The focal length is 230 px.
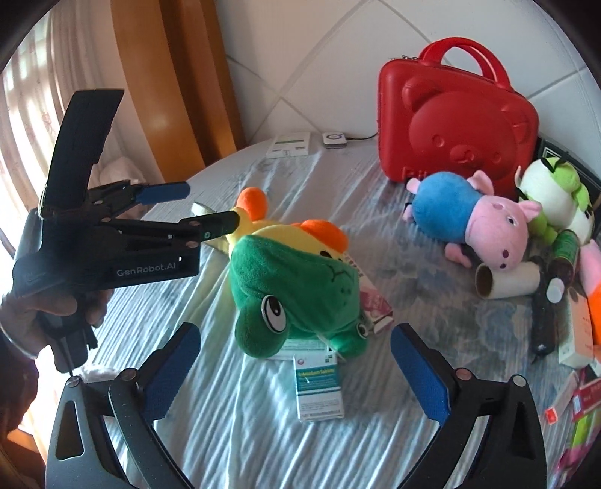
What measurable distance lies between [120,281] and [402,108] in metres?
0.385

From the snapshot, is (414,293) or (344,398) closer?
(344,398)

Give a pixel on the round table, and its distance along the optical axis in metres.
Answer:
[233, 425], 0.172 metres

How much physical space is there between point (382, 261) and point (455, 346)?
5.53 inches

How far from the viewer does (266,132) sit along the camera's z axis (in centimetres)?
67.7

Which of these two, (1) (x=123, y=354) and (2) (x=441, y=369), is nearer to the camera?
(2) (x=441, y=369)

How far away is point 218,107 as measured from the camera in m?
0.549

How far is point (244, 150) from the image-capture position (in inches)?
23.80

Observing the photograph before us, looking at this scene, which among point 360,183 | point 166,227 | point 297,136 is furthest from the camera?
point 297,136

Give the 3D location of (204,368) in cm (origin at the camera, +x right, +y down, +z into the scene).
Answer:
(-9.9, 12.1, 21.6)

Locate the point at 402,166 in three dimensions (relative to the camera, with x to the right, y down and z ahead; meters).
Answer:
(0.182, -0.153, 0.341)

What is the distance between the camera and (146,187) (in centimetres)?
17.3

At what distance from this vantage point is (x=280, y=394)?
19.2 cm

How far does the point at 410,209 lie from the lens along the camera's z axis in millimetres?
307

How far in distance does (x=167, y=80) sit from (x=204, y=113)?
0.176 metres

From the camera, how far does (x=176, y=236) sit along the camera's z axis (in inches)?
4.85

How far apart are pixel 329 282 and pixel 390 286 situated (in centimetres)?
13.5

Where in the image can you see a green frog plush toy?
[297,286]

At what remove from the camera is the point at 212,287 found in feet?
0.943
